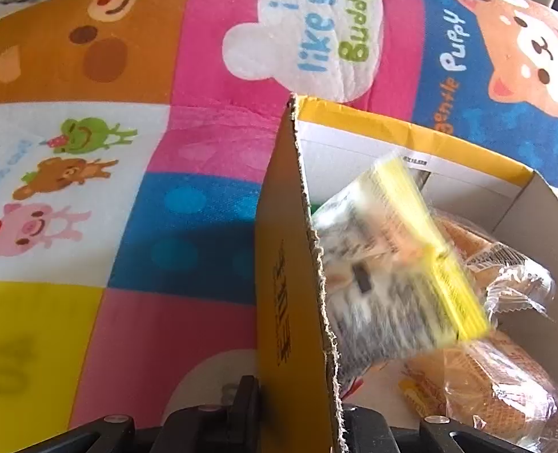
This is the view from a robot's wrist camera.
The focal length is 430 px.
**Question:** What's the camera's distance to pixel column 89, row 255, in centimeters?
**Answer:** 20.0 centimeters

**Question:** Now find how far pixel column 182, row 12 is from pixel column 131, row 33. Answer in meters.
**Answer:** 0.043 meters

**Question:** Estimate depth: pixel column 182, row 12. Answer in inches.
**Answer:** 12.1 inches

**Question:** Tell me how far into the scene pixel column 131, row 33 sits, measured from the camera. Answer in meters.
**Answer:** 0.302 meters

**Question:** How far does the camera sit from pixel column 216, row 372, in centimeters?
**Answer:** 16.5 centimeters

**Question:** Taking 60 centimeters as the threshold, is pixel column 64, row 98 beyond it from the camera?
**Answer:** no

